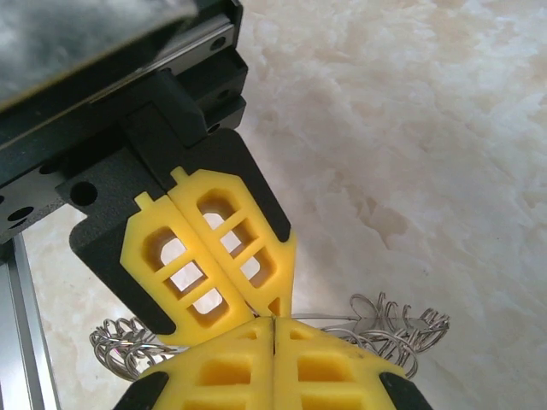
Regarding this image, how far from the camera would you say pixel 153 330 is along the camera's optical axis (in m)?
0.09

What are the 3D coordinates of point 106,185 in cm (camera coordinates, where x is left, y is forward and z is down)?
(4.2, 8.5, -0.6)

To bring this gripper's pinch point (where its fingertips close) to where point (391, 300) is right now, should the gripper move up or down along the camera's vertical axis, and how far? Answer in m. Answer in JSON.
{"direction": "down", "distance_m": 0.030}

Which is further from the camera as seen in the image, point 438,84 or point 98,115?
point 438,84

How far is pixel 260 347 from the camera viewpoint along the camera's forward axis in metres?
0.07

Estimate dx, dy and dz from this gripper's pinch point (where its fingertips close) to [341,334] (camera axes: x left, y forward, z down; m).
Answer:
(-0.046, 0.140, 0.052)

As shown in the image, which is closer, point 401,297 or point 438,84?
point 401,297

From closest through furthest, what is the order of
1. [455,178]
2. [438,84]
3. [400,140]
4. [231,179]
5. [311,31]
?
[231,179]
[455,178]
[400,140]
[438,84]
[311,31]

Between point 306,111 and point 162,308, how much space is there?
27.1cm

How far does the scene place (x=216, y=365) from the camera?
0.233ft

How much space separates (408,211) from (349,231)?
0.05m

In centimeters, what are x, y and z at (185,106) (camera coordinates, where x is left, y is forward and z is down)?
(2.3, 8.8, -2.7)

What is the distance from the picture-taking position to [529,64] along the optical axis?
1.004 ft

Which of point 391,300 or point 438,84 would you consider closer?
point 391,300

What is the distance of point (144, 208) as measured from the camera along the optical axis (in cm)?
8.6

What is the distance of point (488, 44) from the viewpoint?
325 millimetres

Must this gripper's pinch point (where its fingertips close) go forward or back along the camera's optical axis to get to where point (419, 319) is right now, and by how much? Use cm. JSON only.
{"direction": "forward", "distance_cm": 13.6}

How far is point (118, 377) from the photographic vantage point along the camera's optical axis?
0.802 ft

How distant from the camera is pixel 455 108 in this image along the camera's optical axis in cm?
29.9

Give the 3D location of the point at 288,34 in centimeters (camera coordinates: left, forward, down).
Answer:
(-1.7, 38.1, -19.8)

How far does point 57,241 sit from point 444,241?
33.2 centimetres

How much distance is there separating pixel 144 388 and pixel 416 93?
1.082ft

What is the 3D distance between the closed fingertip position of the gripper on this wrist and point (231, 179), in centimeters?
4.5

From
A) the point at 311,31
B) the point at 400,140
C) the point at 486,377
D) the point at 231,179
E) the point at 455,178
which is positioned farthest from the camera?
the point at 311,31

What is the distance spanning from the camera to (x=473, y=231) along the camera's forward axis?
249 millimetres

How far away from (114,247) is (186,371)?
0.124 feet

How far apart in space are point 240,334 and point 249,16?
42.2 centimetres
